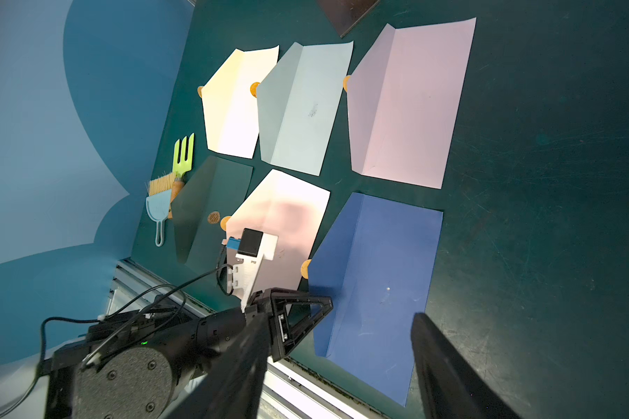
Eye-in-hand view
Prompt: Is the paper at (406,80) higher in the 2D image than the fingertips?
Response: Yes

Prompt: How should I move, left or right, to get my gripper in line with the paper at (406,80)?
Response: Right

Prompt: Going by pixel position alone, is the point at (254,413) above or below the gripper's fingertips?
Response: Below

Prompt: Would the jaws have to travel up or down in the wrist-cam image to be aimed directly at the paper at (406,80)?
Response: Up

